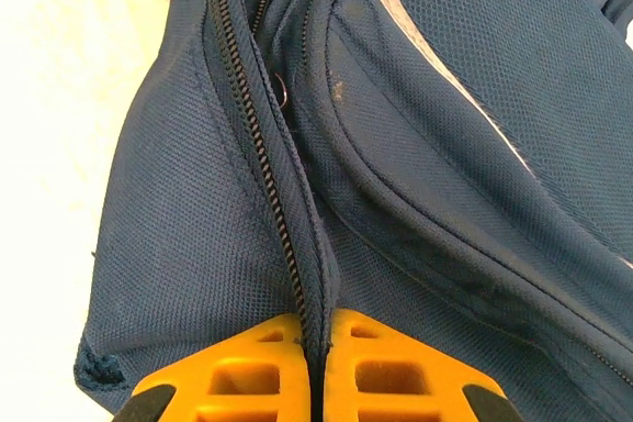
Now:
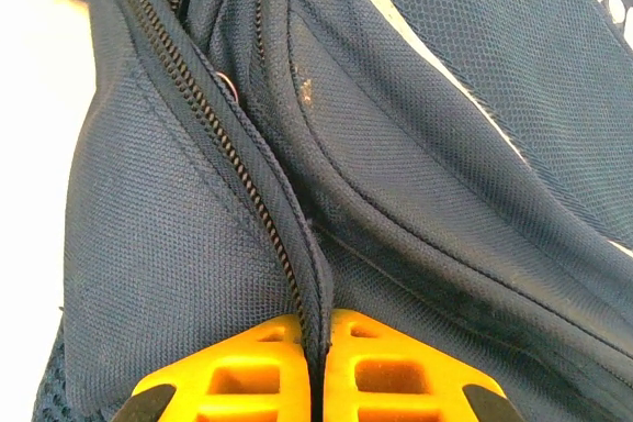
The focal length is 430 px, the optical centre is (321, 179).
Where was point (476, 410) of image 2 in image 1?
on the gripper
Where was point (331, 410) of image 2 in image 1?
on the gripper
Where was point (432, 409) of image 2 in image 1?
on the gripper
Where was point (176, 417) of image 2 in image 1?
on the gripper
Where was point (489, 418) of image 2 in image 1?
on the gripper
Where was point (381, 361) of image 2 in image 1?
moved
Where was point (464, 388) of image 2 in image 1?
on the gripper
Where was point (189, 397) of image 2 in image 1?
on the gripper
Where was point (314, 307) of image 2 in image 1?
moved
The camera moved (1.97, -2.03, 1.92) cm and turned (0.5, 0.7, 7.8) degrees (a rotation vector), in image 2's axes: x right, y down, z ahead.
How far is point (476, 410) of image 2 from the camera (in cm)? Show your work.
In image 1: it moves with the camera, so can't triangulate
Estimated depth ≈ 5.7 cm
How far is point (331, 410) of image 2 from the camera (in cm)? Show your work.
In image 1: it moves with the camera, so can't triangulate
Estimated depth ≈ 5.8 cm
